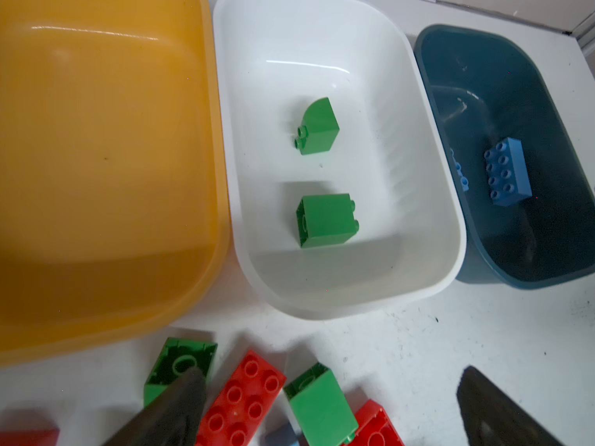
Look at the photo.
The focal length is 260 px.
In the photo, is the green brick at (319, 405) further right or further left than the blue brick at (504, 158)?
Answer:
left
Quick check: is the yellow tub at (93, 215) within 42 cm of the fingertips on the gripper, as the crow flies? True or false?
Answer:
true
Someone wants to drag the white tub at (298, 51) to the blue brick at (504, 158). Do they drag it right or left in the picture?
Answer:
right
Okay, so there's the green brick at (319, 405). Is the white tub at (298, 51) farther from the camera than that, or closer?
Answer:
farther
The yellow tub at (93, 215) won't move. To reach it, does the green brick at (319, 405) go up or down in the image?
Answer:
up
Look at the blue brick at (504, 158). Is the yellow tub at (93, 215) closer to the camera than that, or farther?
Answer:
closer
